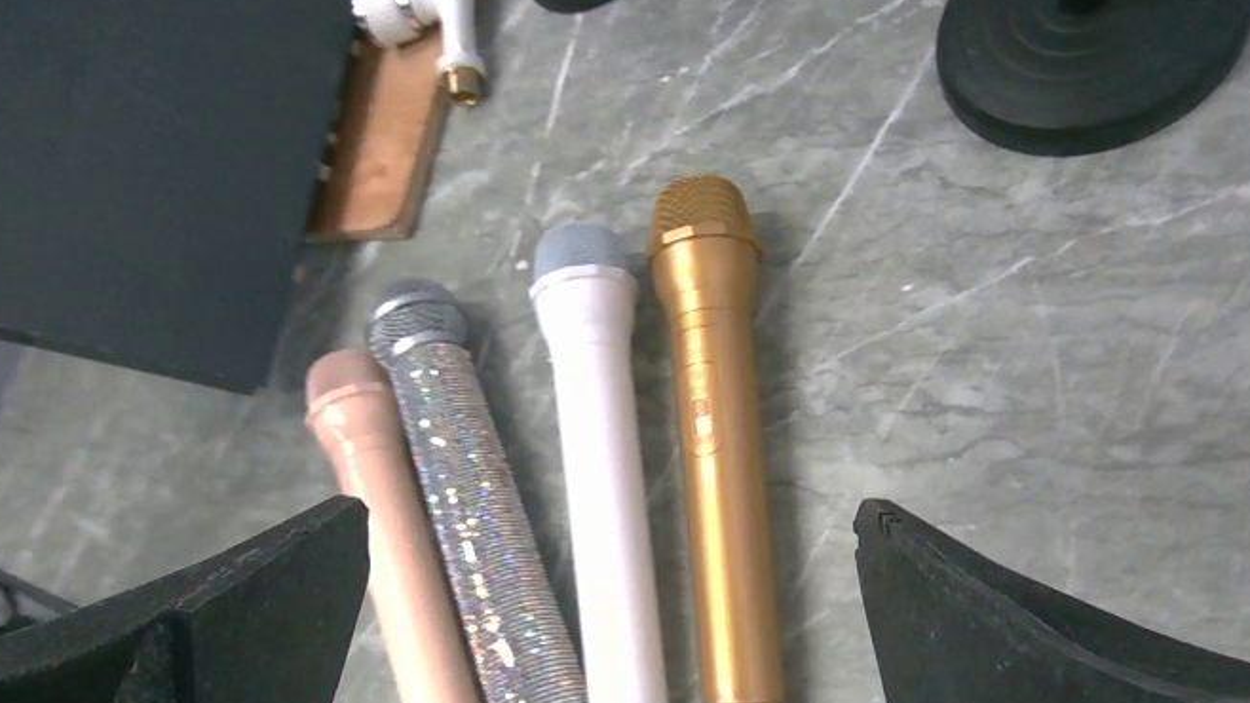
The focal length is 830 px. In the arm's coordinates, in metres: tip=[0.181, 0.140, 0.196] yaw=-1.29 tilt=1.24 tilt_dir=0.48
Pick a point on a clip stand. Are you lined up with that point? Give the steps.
Clip stand: at (1091, 42)
Spot straight below the gripper: (878, 599)
Offset right in the picture: about 0.101 m
Offset up in the picture: about 0.199 m
Picture right, in the arm's axes = (cos(yaw), sin(yaw)) = (cos(-1.29), sin(-1.29)) = (0.277, -0.961)
Picture up, in the arm's axes = (-sin(yaw), cos(yaw)) = (0.961, 0.277)
Move = offset right * picture right + offset up * picture up = 0.101 * (0.277, -0.961) + 0.199 * (0.961, 0.277) = (0.219, -0.042) m
Target = tip + move = (0.181, 0.140) + (0.219, -0.042) = (0.400, 0.098) m
Length of the move = sqrt(0.219^2 + (-0.042)^2) = 0.223 m
Lined up (within 0.02 m)? 0.223 >= 0.02, so no
